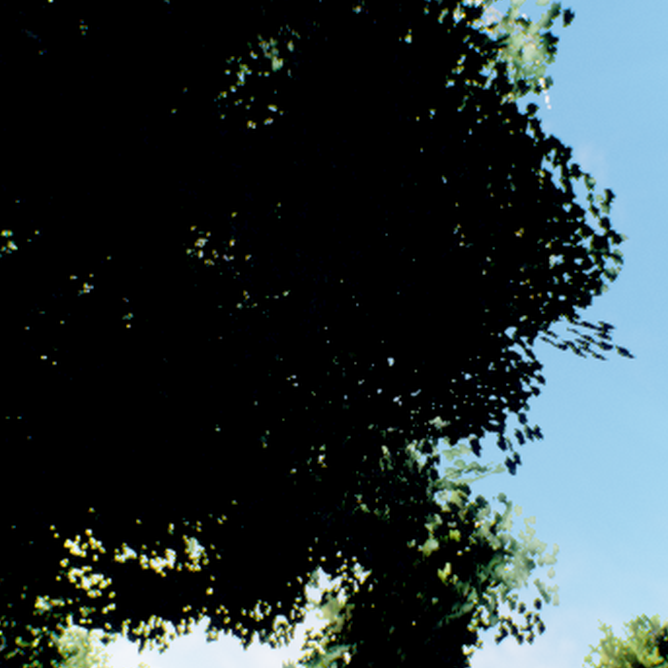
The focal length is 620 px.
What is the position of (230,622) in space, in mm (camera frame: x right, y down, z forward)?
(-3260, 9470, 20412)

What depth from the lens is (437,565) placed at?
80.0ft

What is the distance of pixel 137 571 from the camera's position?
21.7 m

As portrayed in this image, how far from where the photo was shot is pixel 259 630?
20.3 m

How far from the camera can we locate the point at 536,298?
13929mm

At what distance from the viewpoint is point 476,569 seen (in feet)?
61.3

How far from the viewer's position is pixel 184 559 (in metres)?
17.7

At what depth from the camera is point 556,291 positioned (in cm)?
1454

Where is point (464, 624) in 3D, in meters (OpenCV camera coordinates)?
(4.72, 10.32, 21.47)

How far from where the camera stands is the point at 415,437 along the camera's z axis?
15.1 meters

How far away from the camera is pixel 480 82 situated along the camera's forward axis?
55.6ft

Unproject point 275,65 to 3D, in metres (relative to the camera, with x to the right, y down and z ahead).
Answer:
(-1.51, -7.38, 17.63)
